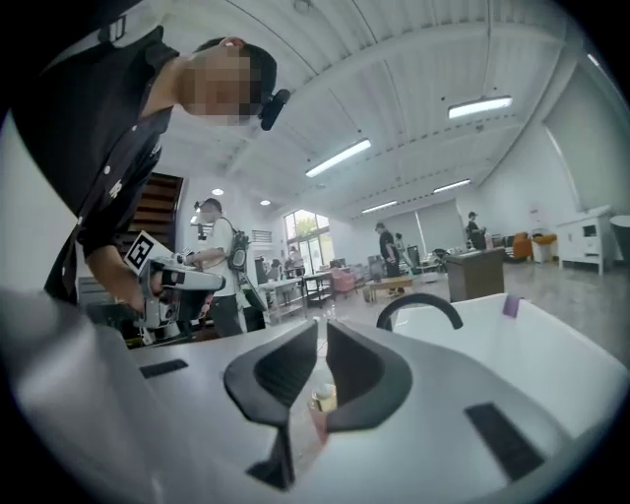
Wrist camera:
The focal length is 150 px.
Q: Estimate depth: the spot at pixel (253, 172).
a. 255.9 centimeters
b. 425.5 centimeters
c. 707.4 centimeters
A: a
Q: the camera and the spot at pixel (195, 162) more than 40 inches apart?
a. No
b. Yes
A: b
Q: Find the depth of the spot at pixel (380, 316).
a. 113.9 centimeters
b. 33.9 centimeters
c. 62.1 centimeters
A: b
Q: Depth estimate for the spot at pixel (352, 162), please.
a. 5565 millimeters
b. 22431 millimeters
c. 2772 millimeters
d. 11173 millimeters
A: c
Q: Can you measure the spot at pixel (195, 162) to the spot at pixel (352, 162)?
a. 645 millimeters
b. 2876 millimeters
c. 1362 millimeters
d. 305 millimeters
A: b
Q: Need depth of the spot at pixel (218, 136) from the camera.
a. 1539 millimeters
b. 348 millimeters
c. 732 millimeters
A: a
